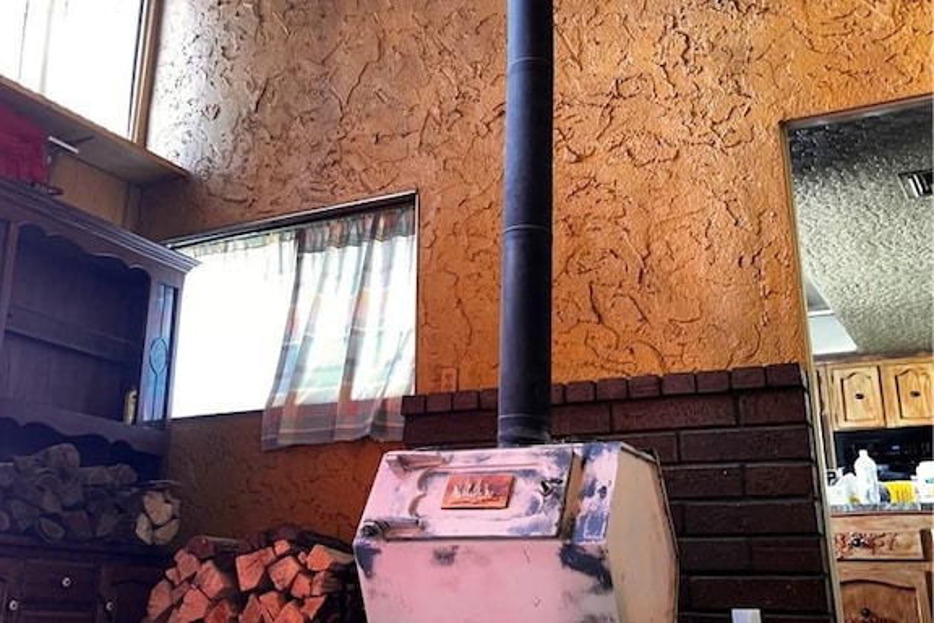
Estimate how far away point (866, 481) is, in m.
4.617
